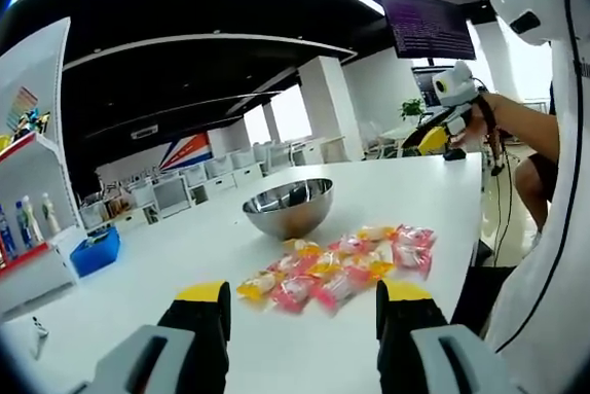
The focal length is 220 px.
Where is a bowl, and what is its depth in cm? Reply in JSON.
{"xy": [288, 211], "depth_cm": 36.7}
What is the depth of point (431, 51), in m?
0.754
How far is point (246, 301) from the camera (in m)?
0.273
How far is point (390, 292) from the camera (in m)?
0.079
